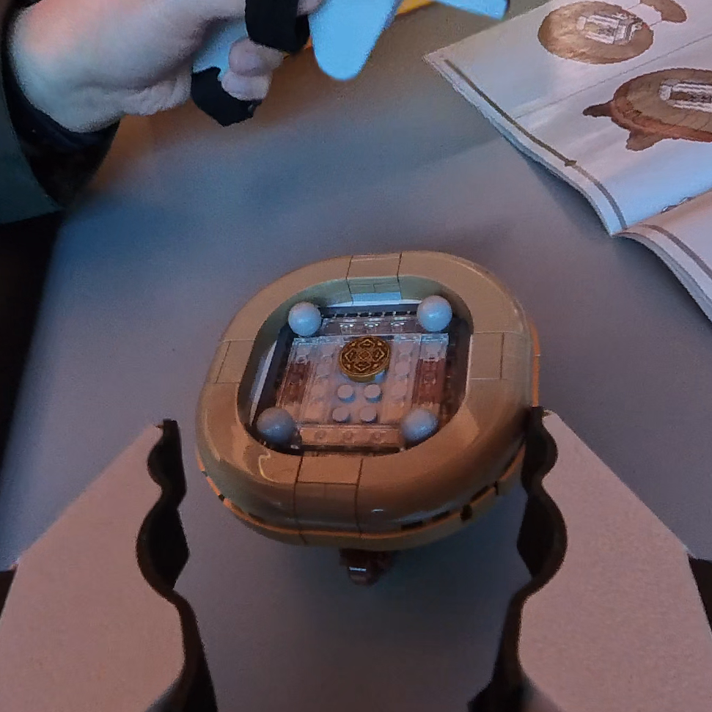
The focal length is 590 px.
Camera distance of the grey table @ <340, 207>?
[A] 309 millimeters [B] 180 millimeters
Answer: A
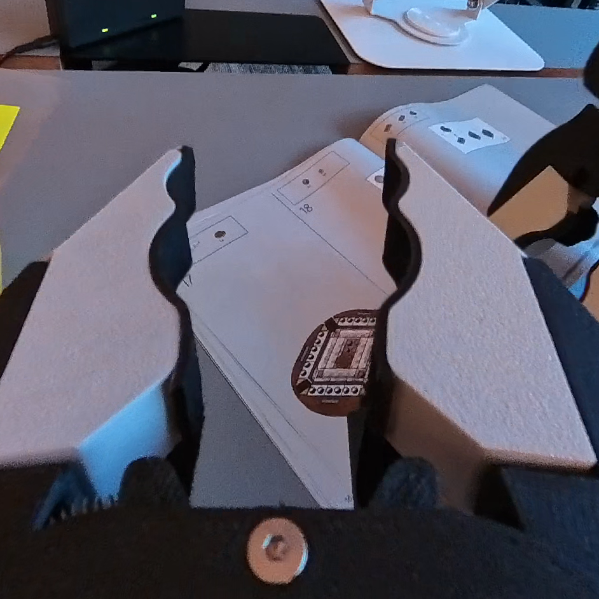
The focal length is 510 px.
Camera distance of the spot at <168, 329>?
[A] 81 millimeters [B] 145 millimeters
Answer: A
